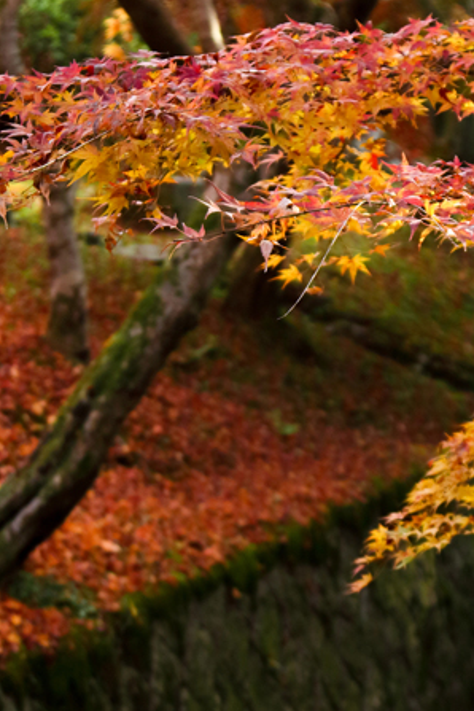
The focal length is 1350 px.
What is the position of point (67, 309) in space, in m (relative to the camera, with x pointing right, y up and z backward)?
(-1.32, 0.36, -10.77)

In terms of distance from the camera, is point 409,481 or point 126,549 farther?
point 409,481

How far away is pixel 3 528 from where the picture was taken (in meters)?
7.53

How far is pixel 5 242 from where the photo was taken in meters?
13.0

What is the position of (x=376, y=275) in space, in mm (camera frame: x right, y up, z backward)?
(1551, 885, -15043)

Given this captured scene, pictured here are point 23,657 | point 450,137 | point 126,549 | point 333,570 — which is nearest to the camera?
point 23,657

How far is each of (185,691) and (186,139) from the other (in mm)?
5285

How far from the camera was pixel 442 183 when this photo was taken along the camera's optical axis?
351 centimetres

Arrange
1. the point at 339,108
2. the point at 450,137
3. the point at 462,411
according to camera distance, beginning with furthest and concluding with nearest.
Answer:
the point at 450,137 > the point at 462,411 > the point at 339,108

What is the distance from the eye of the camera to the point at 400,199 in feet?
11.0

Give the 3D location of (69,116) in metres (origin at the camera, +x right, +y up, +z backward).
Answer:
(-0.46, 0.65, -3.78)

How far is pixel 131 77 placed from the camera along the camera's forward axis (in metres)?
3.83

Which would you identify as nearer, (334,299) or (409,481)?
(409,481)

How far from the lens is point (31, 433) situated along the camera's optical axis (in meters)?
9.39

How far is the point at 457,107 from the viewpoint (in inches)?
179

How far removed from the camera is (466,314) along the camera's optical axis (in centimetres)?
1512

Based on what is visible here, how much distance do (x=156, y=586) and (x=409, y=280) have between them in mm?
7841

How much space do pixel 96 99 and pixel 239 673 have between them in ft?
18.8

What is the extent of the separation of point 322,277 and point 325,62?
418 inches

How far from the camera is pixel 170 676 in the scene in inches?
319

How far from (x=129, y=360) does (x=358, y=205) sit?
472 centimetres

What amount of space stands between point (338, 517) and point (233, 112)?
699 cm

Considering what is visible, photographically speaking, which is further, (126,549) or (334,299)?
(334,299)
